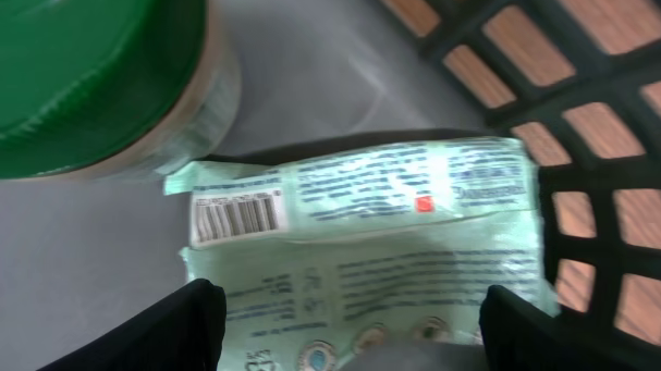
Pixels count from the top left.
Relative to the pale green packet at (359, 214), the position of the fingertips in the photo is lower.
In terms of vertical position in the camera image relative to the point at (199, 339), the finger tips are further up.
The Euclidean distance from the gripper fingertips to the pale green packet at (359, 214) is 1.1in.
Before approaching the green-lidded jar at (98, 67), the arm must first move 1.3in left and 2.5in up.
